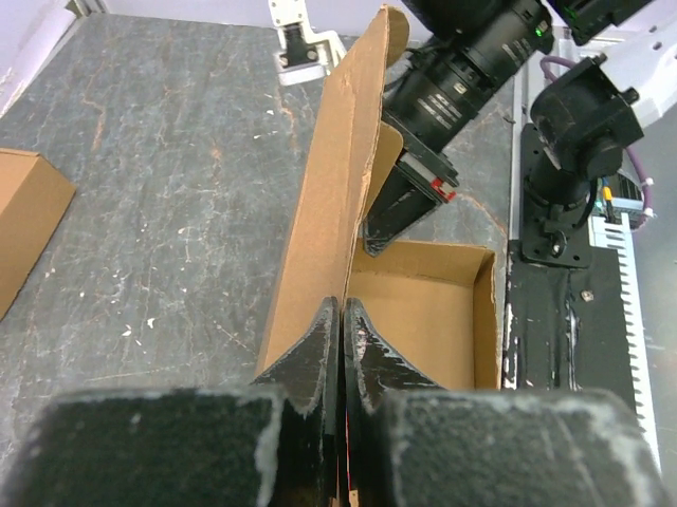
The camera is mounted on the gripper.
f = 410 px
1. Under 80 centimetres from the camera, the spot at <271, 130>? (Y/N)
Y
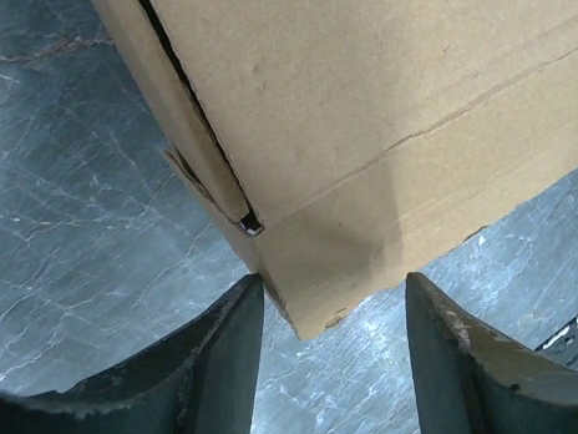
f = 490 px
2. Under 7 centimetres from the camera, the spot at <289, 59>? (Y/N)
N
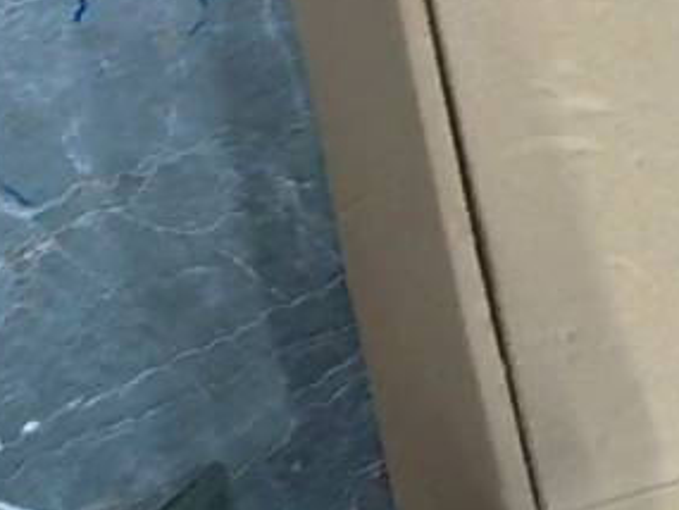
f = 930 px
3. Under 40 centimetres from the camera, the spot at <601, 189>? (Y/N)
Y
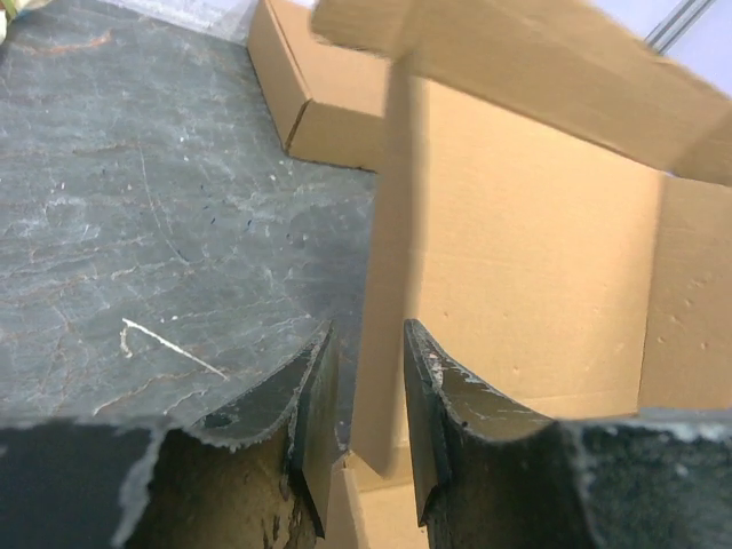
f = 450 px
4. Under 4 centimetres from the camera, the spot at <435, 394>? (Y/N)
N
